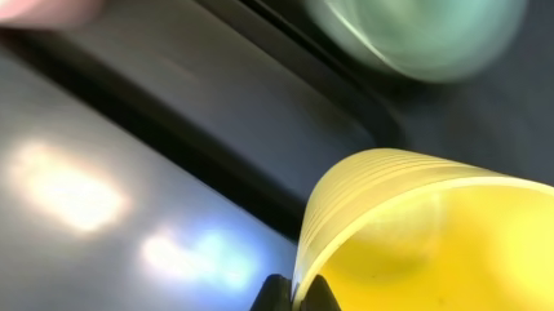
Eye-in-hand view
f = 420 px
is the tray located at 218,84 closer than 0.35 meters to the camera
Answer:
yes
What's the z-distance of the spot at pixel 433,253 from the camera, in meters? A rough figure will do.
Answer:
0.16
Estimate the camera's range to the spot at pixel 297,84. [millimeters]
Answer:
254
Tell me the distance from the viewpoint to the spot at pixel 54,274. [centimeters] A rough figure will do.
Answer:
25
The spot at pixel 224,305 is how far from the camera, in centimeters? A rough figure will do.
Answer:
27
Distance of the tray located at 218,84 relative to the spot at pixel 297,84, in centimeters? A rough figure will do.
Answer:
5
